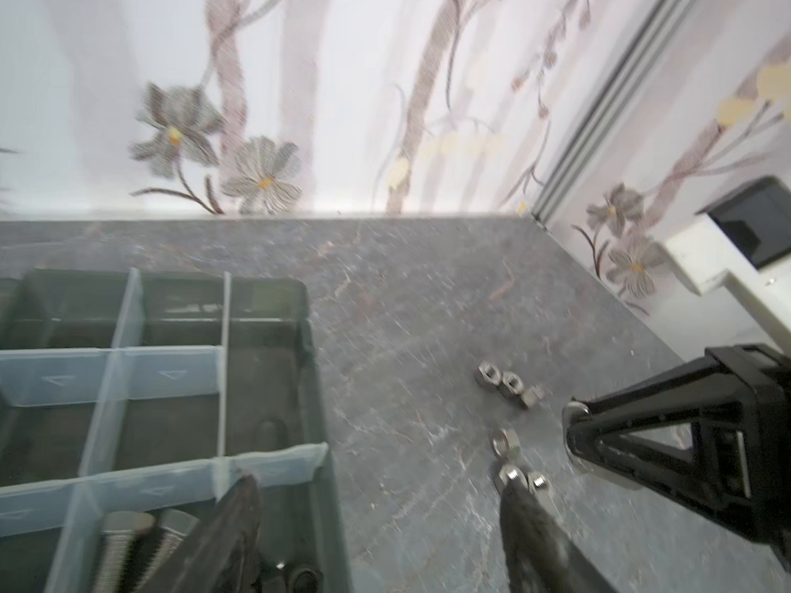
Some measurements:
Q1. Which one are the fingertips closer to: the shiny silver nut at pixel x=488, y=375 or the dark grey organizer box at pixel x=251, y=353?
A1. the dark grey organizer box

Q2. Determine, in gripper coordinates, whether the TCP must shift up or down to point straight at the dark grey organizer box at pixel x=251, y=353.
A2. down

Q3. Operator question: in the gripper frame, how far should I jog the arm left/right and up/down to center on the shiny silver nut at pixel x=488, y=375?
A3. right: 0.118 m, then down: 0.150 m

